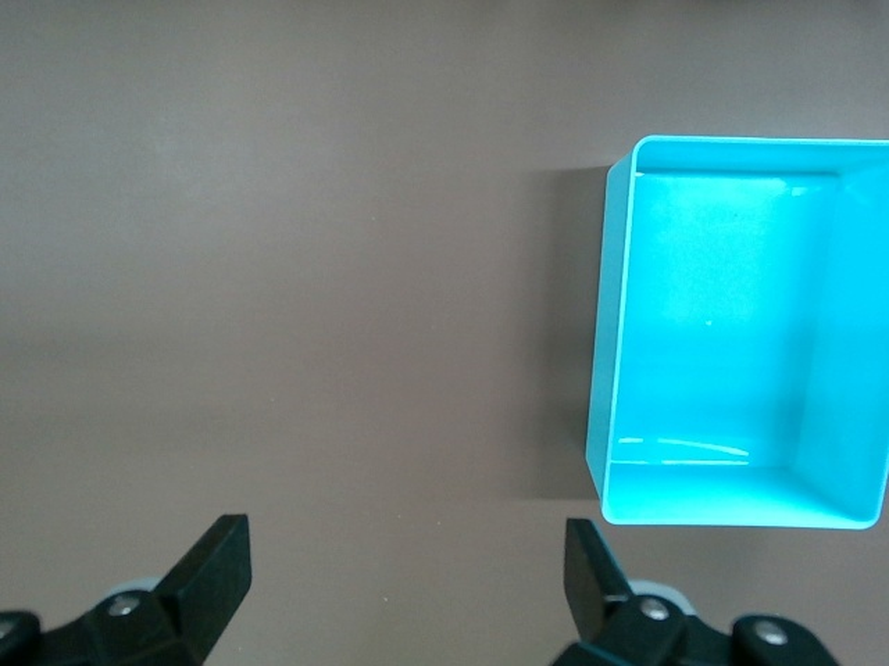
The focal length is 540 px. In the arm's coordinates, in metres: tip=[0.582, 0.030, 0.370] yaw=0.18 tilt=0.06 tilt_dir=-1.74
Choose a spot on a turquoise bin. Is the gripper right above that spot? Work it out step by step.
Turquoise bin: at (618, 319)
Where the gripper would land: (440, 331)
Error right in the image ≈ 0.148 m
Error up in the image ≈ 0.024 m
Image right, in the arm's axes = (cos(yaw), sin(yaw)) = (cos(0.18), sin(0.18)) = (0.984, 0.179)
Image up, in the arm's axes = (-sin(yaw), cos(yaw)) = (-0.179, 0.984)
Move = error right * image right + error up * image up = 0.148 * (0.984, 0.179) + 0.024 * (-0.179, 0.984) = (0.141, 0.050) m
Goal = tip + move = (0.582, 0.030) + (0.141, 0.050) = (0.723, 0.080) m
Length of the move = sqrt(0.141^2 + 0.050^2) = 0.150 m
Lined up (within 0.02 m)? 0.150 >= 0.02, so no
